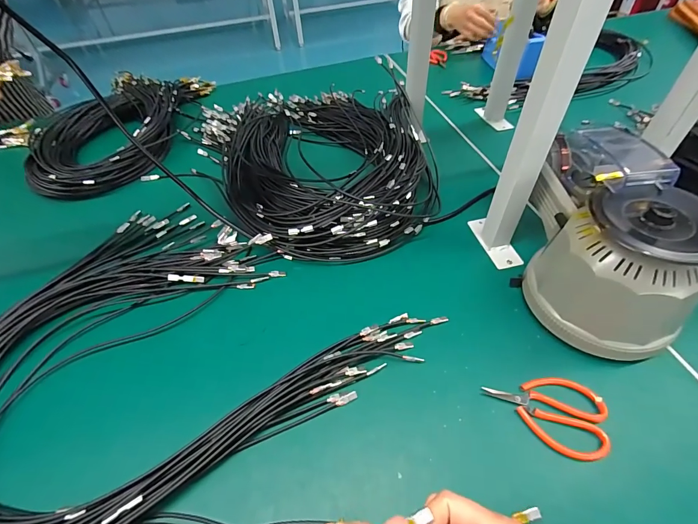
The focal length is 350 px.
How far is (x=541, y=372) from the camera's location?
38.7 centimetres

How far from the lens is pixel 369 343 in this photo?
0.412 m

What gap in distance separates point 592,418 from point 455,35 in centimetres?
105.7

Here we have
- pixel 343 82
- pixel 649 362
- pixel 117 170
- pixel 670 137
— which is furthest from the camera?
pixel 343 82

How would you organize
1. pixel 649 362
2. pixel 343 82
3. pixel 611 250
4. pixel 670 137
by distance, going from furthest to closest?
pixel 343 82
pixel 670 137
pixel 649 362
pixel 611 250

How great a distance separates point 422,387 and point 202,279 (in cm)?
33.3

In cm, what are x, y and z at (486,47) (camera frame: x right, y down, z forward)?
(38.9, -60.5, 98.9)

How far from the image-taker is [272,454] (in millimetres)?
353

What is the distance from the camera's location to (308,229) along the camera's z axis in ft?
1.556

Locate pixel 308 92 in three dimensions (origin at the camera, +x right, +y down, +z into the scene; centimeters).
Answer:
(-11.2, -47.3, 97.8)

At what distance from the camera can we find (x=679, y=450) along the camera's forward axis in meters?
0.326

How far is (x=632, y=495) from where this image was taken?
312 millimetres

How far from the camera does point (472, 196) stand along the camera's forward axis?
566 millimetres

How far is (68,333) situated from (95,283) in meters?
0.074

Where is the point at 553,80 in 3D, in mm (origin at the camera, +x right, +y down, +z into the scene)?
(192, -171, 329)

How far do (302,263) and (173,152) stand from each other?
1.488 feet

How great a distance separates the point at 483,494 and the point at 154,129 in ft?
2.786

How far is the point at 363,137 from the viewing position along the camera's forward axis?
66.4cm

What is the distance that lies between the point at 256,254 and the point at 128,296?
18.3 centimetres

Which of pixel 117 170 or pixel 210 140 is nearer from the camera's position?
pixel 117 170

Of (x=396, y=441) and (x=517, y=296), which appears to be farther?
(x=517, y=296)

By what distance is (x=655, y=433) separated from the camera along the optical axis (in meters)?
0.335

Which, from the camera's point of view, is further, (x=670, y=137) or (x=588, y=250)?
(x=670, y=137)
